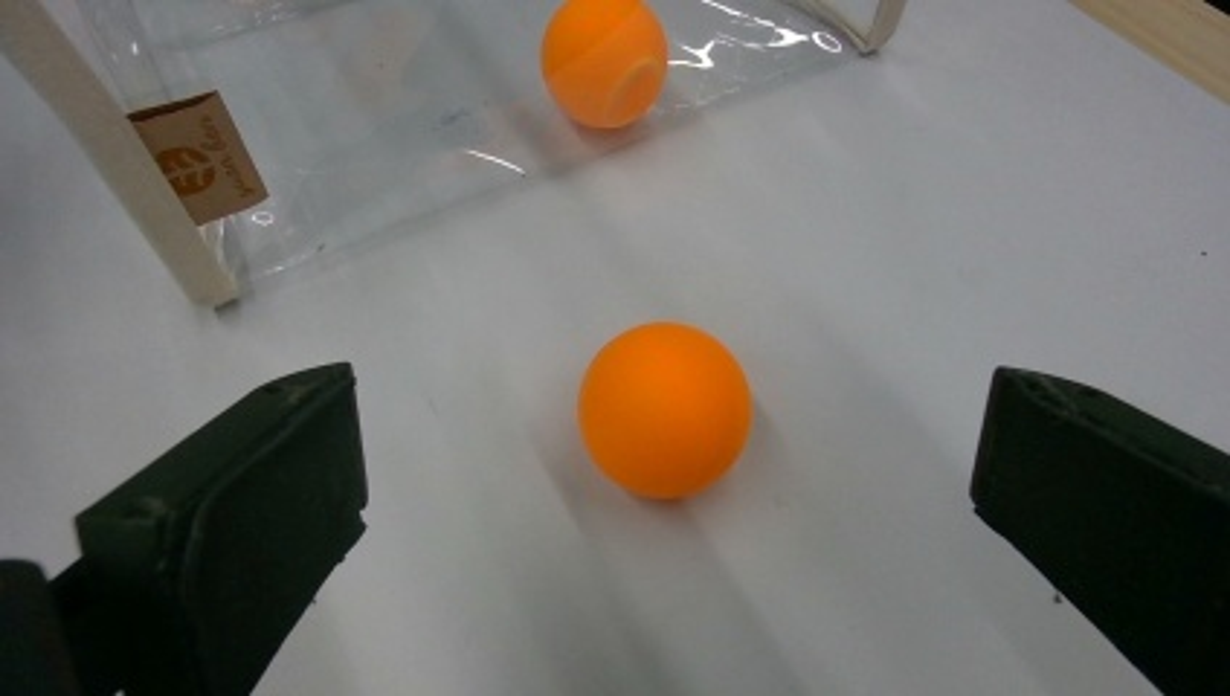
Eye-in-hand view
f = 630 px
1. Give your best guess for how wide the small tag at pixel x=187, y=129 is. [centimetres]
My estimate is 1.7 centimetres.
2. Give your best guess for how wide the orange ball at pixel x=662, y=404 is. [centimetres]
My estimate is 3.8 centimetres.
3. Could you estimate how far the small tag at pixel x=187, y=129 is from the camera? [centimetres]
Estimated at 13.4 centimetres.
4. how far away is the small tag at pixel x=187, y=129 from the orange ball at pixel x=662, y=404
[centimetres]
Approximately 11.7 centimetres.
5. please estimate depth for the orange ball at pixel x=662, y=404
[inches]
The depth is 5.1 inches.
